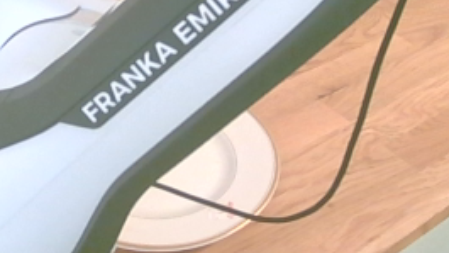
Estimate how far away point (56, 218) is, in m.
0.27
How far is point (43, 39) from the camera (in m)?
0.33
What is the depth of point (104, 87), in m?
0.25
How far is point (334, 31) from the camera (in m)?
0.23
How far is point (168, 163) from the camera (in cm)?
25.9
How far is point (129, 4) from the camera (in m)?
0.24
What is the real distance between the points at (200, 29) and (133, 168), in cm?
6.2
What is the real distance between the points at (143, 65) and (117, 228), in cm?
7.7
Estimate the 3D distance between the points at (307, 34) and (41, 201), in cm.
12.0
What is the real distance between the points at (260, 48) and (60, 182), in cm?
9.3
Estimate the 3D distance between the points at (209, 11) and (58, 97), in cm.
6.6
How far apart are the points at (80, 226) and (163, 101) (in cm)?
6.5
